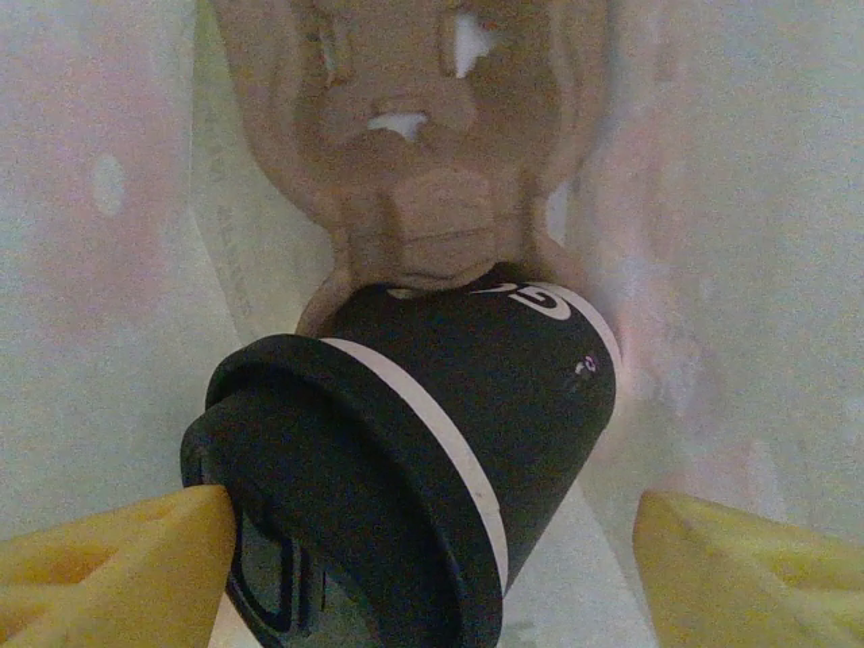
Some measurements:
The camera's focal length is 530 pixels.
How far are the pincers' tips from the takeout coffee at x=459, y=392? 2.3 cm
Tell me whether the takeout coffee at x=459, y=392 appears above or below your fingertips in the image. above
